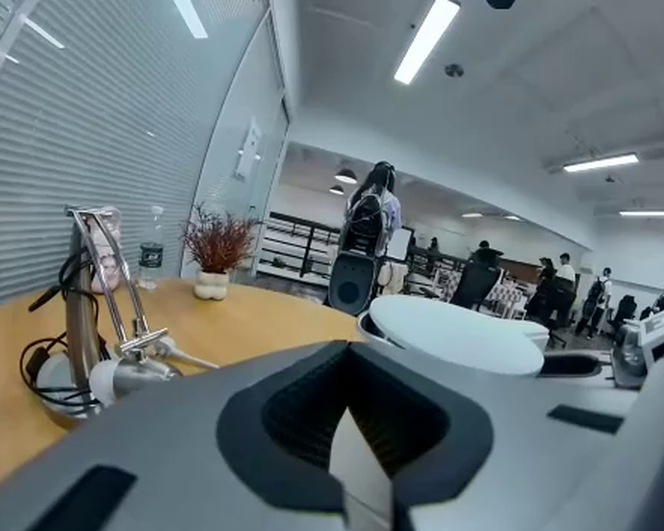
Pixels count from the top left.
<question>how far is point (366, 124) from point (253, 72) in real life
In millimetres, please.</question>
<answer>2277</answer>
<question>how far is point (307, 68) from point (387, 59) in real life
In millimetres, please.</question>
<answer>1130</answer>
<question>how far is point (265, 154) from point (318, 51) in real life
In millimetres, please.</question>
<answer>1948</answer>
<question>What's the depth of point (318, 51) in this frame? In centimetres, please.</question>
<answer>243.6</answer>
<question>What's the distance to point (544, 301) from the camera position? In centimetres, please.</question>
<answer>285.6</answer>
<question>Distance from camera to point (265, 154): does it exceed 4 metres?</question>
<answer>no</answer>
